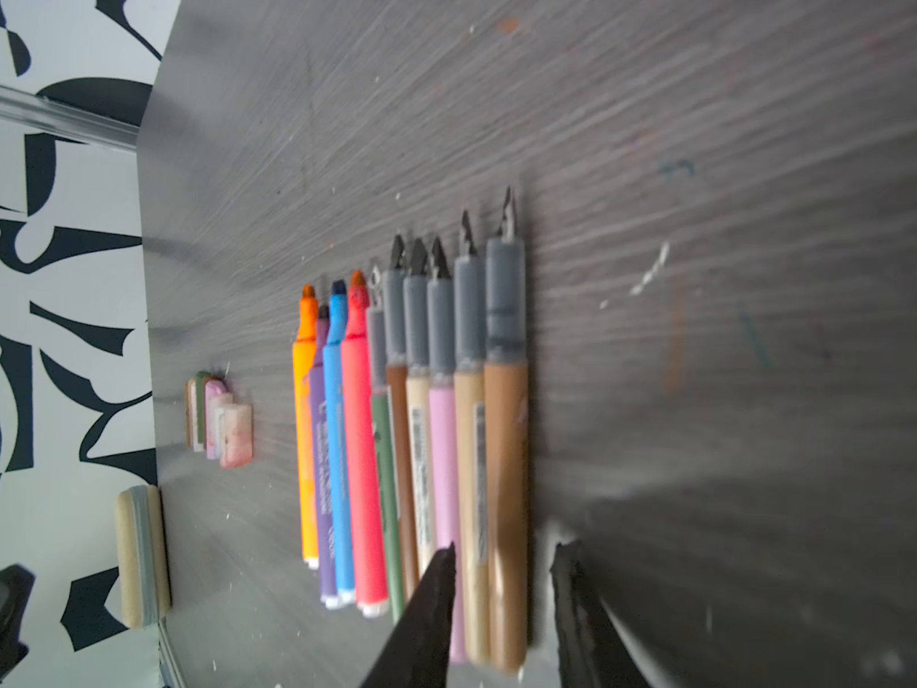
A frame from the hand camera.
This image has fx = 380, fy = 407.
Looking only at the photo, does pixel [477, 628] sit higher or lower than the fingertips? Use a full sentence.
Pixel [477, 628] is lower in the photo.
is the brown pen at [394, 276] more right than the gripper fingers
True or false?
False.
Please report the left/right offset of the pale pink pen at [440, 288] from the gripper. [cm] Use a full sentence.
To line the gripper up with the pale pink pen at [440, 288], it needs to move 1.9 centimeters left.
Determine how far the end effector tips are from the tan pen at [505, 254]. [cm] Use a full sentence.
The tan pen at [505, 254] is located 7.3 centimeters from the end effector's fingertips.
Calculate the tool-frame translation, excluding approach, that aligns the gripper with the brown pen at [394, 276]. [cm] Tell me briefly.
Shift 3.7 centimeters left and 4.8 centimeters up.
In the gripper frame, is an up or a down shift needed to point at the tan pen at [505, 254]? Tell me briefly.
Move up.
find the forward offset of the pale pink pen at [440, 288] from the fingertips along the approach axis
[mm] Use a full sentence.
The gripper's remaining advance to be level with the pale pink pen at [440, 288] is 51 millimeters.
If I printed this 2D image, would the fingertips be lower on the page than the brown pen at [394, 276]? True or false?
True.
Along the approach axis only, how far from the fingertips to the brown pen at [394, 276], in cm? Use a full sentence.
Only counting the approach direction, the brown pen at [394, 276] is forward of the fingertip plane by 6.8 centimeters.
